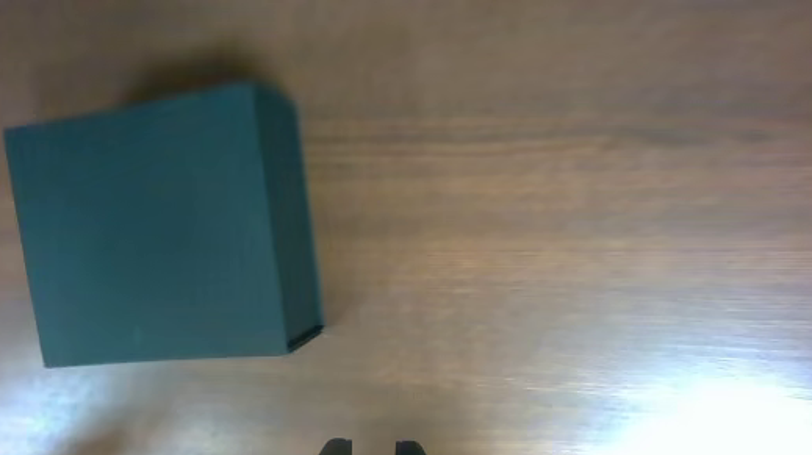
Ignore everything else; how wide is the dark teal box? 0.216 meters.
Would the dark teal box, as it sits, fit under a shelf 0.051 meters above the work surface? Nope.
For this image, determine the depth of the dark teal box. 0.350 meters.
